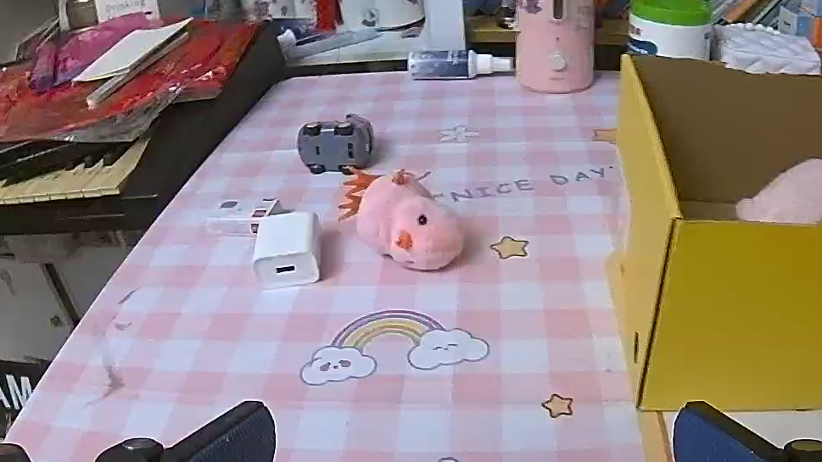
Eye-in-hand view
**Were the wrist camera rolled upside down about its lens axis, would the pink plush chick show up to the right or left of the white jar? Format: JSON**
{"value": "right"}

**If you slide a card upward over the picture from the bottom, which of the white charger block at x=286, y=250 or the white jar disappears sooner? Format: JSON**
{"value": "the white charger block"}

**The gripper is over the white jar and must go to the white charger block at x=286, y=250. Which way across the image should it move, left or right? Format: JSON**
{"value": "left"}

**If the pink cylinder at x=553, y=14 tows the grey toy car behind it, which way is the pair heading in the image, right or left? Format: JSON**
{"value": "right"}

**Trimming a strip off just one side edge, which side, right or left, would you crop to cut out the pink plush chick but keep the pink cylinder at x=553, y=14? Format: JSON**
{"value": "left"}

**If the camera were centred on the small spray bottle at x=455, y=64 and should pan to centre the white charger block at x=286, y=250, which pan direction would be an error, right or left? Format: JSON**
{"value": "right"}

